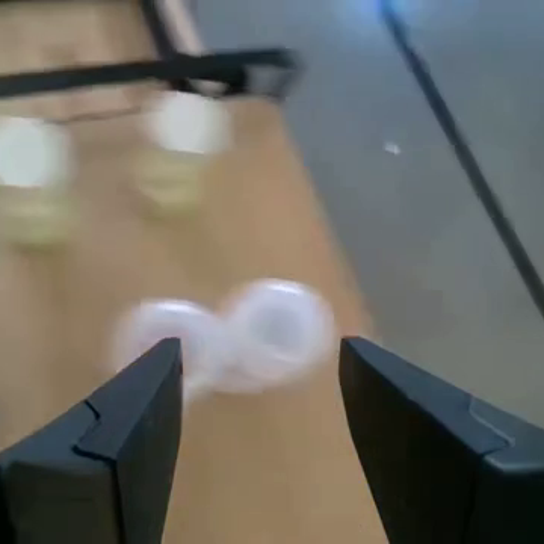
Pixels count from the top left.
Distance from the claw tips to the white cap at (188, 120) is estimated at 0.103 m.
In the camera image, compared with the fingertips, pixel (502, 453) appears lower.
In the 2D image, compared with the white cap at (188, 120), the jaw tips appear lower.
